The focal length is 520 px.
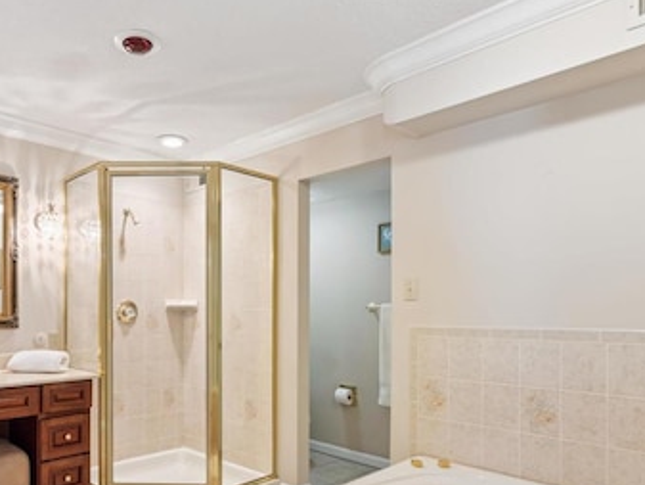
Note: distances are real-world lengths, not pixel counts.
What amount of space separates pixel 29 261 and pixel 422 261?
2238mm

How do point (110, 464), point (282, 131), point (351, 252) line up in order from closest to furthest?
point (110, 464)
point (282, 131)
point (351, 252)

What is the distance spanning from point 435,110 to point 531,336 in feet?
3.32

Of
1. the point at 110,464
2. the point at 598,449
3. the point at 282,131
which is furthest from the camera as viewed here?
the point at 282,131

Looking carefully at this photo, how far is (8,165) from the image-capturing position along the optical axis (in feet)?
9.50

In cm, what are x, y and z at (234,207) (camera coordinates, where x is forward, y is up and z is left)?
(335, 21, 58)

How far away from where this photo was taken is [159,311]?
3.47m

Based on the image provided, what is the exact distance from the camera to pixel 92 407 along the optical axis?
9.14 ft

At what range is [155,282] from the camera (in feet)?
11.5

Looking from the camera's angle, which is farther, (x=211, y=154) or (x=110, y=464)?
(x=211, y=154)

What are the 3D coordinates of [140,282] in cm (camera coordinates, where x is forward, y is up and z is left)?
(340, -27, 125)

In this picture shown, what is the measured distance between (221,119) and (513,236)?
69.0 inches

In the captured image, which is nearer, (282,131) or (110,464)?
(110,464)

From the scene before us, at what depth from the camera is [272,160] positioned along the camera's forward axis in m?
3.44

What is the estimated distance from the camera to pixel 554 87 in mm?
2236

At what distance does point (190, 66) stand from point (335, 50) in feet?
2.17

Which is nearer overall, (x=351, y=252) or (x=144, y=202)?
(x=144, y=202)

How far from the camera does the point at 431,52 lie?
2422 millimetres

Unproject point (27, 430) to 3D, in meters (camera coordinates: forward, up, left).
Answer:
(2.48, -1.00, 1.58)

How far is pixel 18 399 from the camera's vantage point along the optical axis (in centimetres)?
235

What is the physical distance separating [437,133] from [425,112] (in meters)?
0.23

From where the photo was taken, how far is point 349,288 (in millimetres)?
4193

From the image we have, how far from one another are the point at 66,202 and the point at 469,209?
236 centimetres
